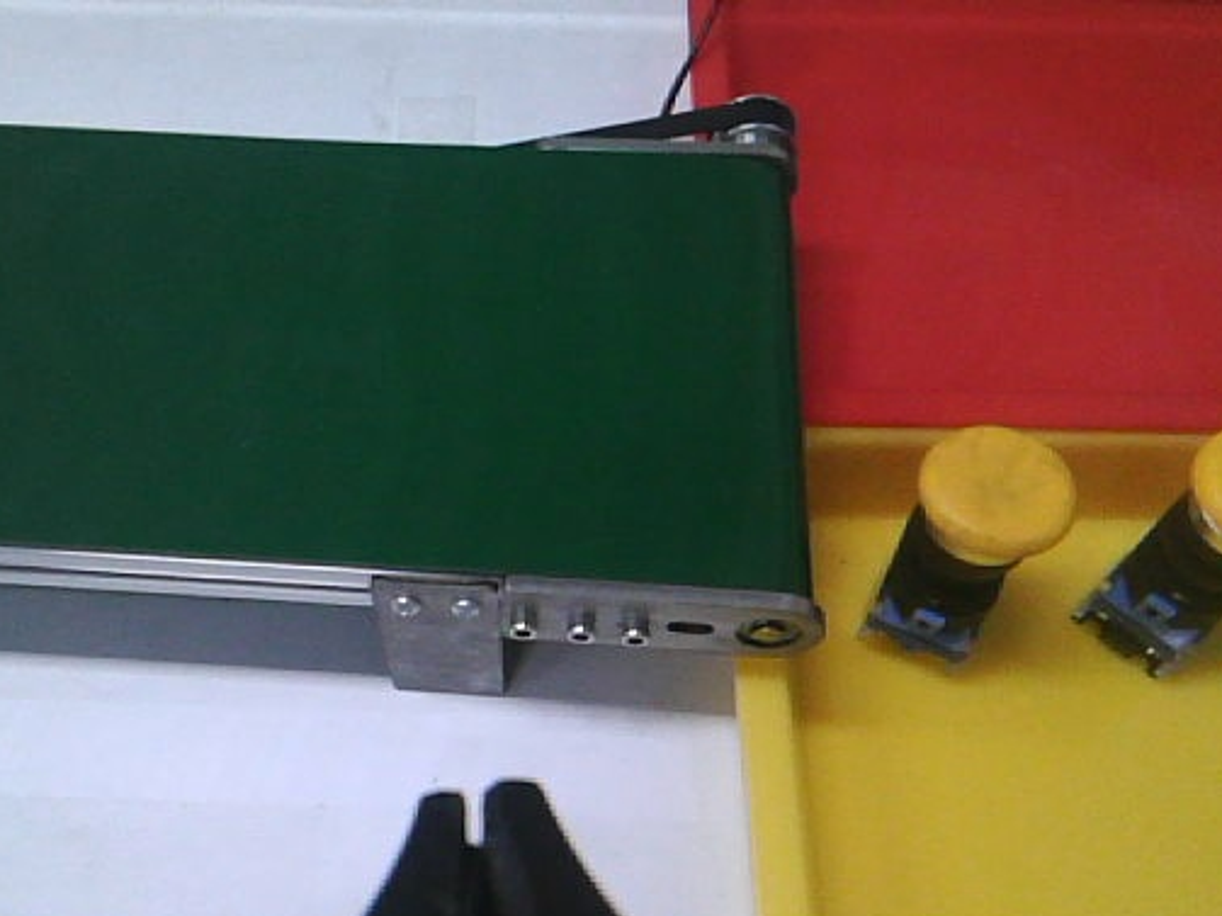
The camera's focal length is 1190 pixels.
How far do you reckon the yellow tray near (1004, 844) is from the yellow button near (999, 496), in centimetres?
They're about 10.1 centimetres apart.
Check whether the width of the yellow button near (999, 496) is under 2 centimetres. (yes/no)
No
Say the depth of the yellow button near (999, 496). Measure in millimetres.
The camera is 298 millimetres from the yellow button near (999, 496).
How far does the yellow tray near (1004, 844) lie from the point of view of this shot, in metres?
Depth: 0.331 metres.
